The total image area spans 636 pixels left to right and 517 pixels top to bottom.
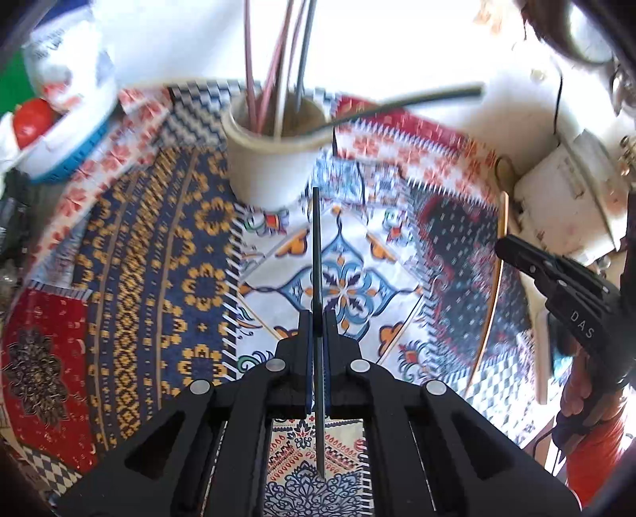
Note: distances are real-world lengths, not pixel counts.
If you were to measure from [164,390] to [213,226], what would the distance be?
159mm

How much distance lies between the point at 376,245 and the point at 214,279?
16.8 cm

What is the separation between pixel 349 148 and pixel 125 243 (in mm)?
297

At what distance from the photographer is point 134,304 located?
0.171 metres

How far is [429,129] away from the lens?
0.339 metres

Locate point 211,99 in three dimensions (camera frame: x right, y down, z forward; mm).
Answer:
(-153, -223, 272)

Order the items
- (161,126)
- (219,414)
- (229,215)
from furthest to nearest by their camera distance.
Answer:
(161,126), (229,215), (219,414)

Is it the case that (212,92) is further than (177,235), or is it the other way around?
(212,92)

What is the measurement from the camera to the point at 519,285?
316 mm

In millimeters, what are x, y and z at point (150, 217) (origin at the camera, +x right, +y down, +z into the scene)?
(-170, -39, 204)

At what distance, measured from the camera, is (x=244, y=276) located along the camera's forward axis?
210mm

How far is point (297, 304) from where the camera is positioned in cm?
21.4

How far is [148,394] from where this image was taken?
0.477ft

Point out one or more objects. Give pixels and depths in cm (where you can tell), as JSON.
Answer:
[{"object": "white cup", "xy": [274, 158], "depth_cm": 16.9}, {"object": "thin dark teal chopstick", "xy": [317, 247]}]

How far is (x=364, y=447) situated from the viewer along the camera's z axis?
0.175 meters

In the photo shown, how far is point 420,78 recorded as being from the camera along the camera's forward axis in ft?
0.863

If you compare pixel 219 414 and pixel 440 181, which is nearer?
pixel 219 414

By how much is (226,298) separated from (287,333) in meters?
0.061
